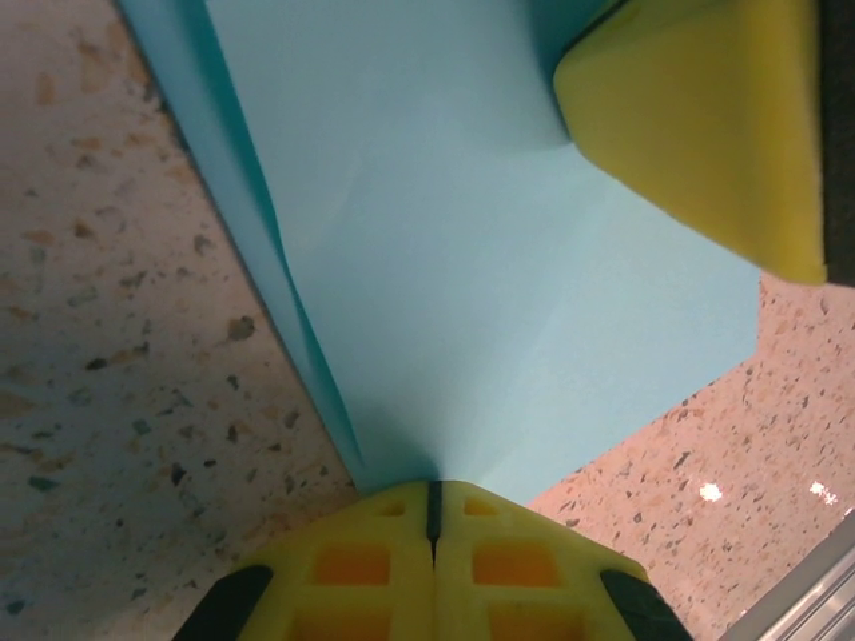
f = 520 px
My fingers reach the paper at (508,267) once I move 12 mm right, 42 mm up and 12 mm forward.
